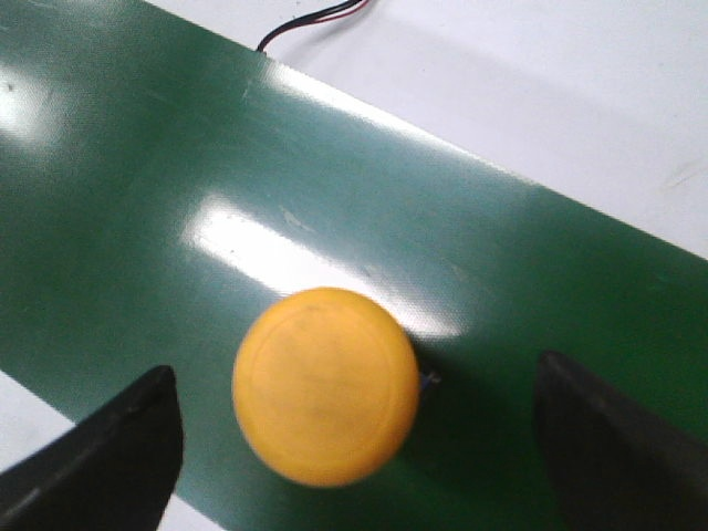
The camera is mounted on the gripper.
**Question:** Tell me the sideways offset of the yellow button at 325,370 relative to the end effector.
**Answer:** 0.3 in left

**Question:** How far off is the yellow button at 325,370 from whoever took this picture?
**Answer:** 4.5 in

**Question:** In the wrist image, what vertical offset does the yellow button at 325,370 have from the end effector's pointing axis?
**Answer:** 0.3 in up

